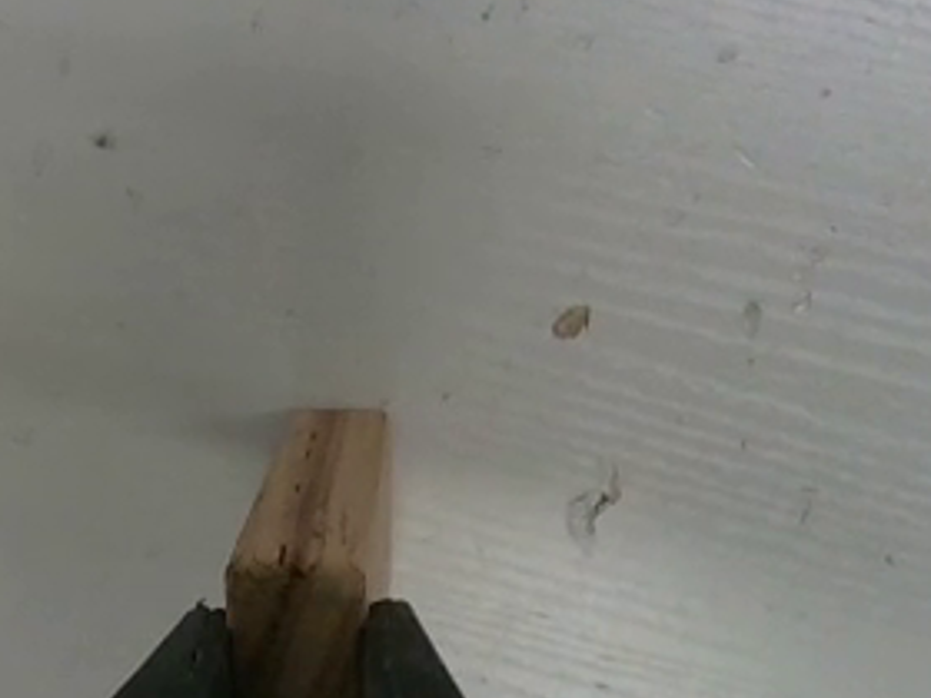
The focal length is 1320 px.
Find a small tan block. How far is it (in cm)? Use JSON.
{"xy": [310, 560], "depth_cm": 13.8}
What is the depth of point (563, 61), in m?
0.174
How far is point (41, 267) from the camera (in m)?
0.191
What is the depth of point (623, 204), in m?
0.178
